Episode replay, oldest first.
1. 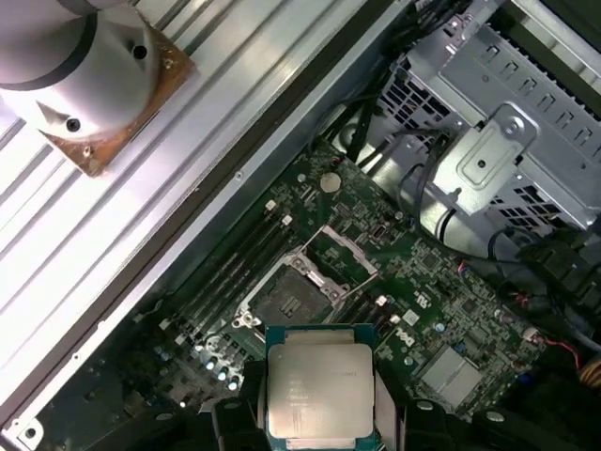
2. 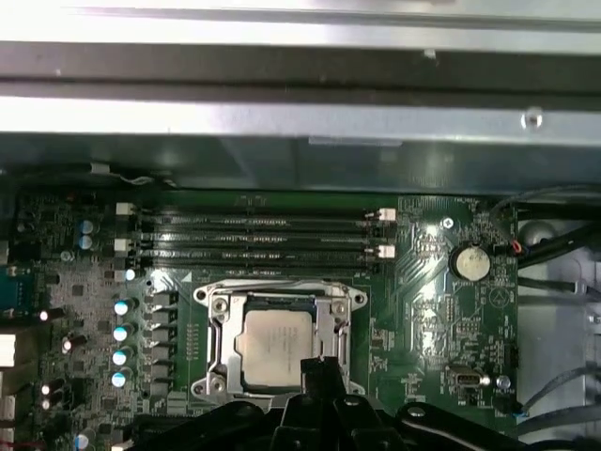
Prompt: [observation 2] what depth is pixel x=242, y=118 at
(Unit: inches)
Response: 2.9 inches

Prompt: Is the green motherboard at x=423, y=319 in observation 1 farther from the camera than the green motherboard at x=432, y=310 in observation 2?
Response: Yes

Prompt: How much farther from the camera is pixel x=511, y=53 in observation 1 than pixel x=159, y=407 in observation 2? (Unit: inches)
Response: 2.5 inches

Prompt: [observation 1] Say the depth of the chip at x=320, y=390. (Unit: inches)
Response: 5.8 inches

